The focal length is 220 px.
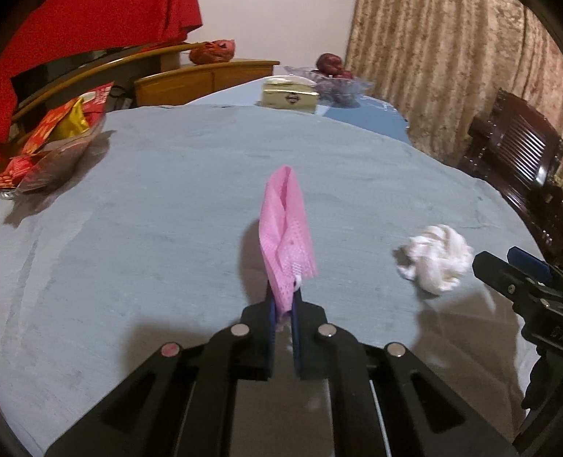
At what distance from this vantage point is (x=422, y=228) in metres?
0.208

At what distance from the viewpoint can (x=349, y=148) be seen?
319 millimetres

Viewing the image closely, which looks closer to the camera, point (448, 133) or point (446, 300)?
point (446, 300)

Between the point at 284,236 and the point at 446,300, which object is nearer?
the point at 284,236

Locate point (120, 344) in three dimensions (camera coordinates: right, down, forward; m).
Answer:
(-0.107, 0.076, 0.105)

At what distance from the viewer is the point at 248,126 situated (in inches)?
13.52

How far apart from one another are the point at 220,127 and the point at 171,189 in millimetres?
174

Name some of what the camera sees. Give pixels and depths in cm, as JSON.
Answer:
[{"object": "pink face mask", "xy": [286, 227], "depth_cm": 11.5}, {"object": "grey-clothed counter", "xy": [153, 213], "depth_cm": 19.4}]

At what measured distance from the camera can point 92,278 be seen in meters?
0.135

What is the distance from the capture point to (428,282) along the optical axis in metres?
0.145

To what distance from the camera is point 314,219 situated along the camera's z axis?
8.02 inches

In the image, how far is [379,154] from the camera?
32.0 cm

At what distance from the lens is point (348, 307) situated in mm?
144

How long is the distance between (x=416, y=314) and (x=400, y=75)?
2251mm

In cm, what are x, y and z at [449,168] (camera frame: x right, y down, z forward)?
(32.2, -11.7, 33.2)

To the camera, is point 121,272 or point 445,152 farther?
point 445,152

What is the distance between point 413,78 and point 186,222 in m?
2.240

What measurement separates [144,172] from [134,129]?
21.5 cm
